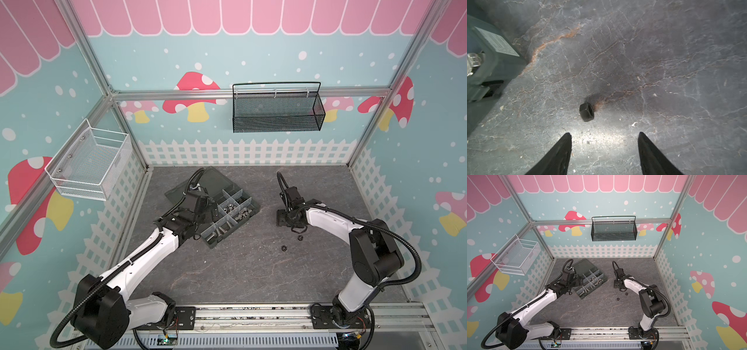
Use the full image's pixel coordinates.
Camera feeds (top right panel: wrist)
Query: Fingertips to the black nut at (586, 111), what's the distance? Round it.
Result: 4 centimeters
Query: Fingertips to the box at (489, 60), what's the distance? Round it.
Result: 13 centimeters
